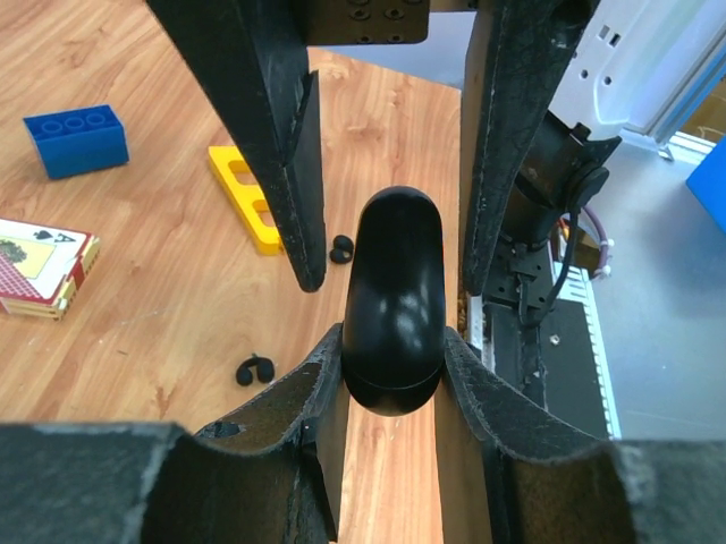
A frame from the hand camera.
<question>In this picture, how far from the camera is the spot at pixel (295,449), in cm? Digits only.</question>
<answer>6.1</answer>
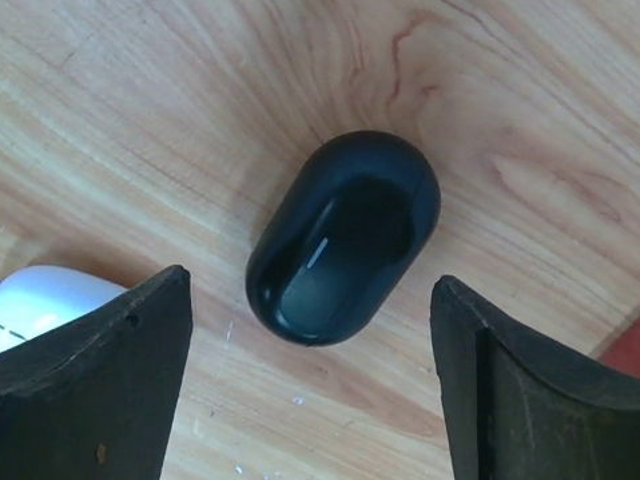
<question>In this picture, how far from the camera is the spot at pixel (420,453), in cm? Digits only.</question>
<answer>21.7</answer>
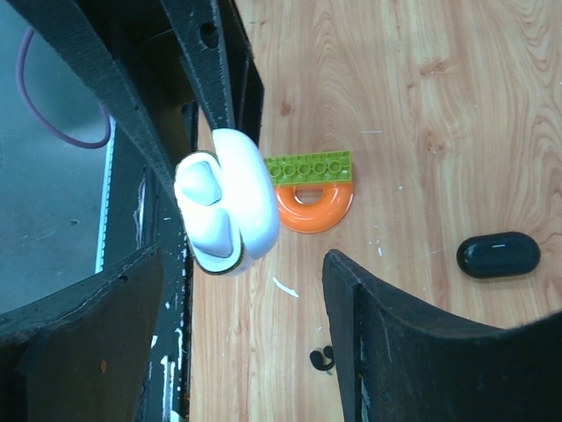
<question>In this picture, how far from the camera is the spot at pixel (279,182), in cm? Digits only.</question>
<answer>40.9</answer>
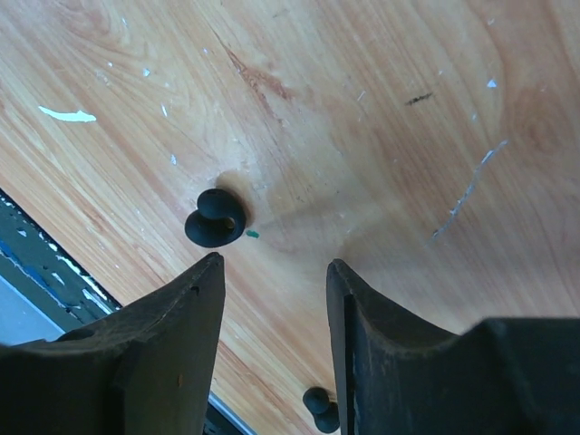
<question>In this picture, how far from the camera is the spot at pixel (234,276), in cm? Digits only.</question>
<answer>18.9</answer>
